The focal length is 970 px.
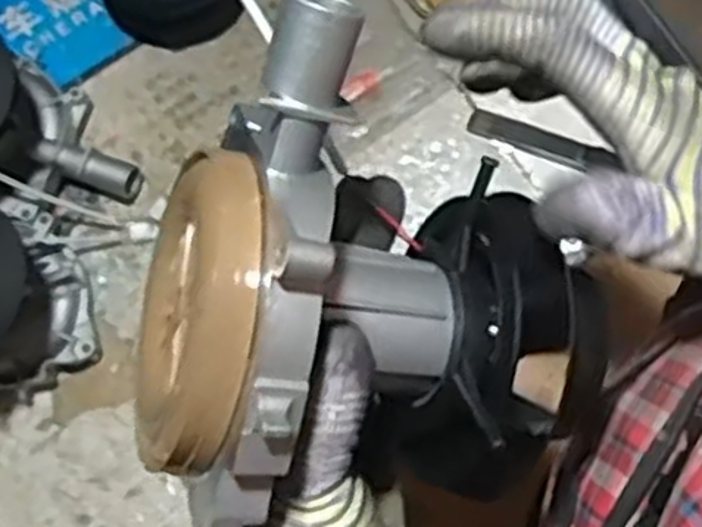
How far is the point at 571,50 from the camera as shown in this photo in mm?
314

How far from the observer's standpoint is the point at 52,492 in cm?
67.6

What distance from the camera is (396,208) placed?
352mm

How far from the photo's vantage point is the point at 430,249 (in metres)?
0.340

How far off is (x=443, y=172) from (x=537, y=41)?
0.384 meters

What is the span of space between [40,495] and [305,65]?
0.492 metres

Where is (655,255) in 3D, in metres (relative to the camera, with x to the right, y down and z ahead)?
(0.104, -0.003, 0.319)

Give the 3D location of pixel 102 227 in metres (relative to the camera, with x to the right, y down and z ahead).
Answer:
(-0.169, -0.026, 0.701)

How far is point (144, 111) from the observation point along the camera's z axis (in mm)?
725

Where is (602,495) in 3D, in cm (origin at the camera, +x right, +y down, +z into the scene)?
(9.9, 9.0, 37.4)

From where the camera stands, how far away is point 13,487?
0.679m

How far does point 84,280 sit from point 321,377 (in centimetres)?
43.6

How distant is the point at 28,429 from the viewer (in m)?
0.687

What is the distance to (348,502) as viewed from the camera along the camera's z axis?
0.309 metres

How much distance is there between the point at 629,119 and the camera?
1.036 feet
